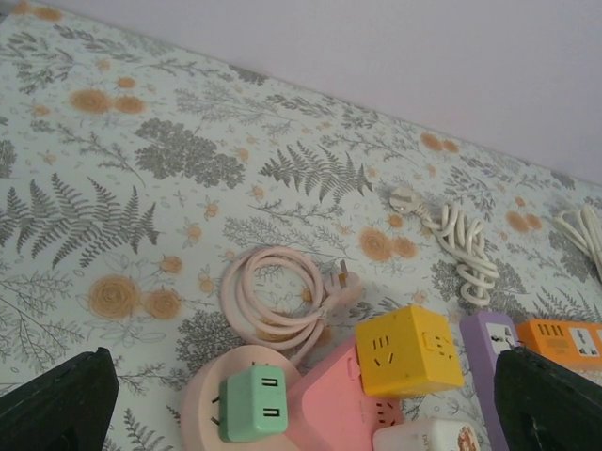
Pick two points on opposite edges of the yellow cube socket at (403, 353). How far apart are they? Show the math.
True span ≈ 8.1 cm
Edges: (359, 363), (453, 342)
Span in the image = √((453 − 359)² + (363 − 342)²) = 96 px
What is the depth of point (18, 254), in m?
0.33
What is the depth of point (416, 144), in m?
0.64
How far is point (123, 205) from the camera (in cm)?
39.5
